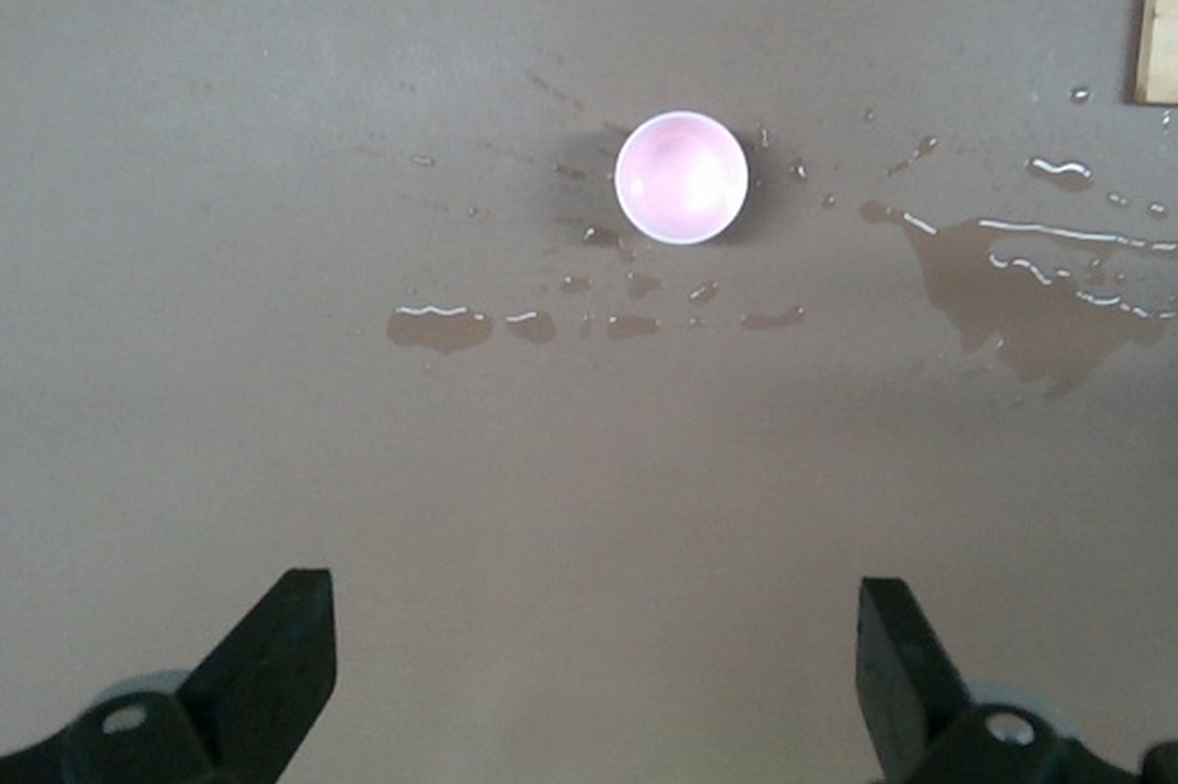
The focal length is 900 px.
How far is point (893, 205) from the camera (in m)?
0.608
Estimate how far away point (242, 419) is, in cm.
63.8
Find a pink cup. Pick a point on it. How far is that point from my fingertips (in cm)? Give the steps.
Where the fingertips would meet: pixel (597, 627), depth ≈ 16.4 cm
Pink cup: pixel (679, 166), depth ≈ 55.2 cm
Forward = object depth − fingertip depth = 55.2 − 16.4 = 38.8 cm
Right of the fingertips ≈ 2.6 cm
Down from the fingertips ≈ -13.9 cm
Distance = √(forward² + right² + down²) = √(38.8² + 2.6² + (-13.9)²) = 41.3 cm
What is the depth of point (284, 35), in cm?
59.5
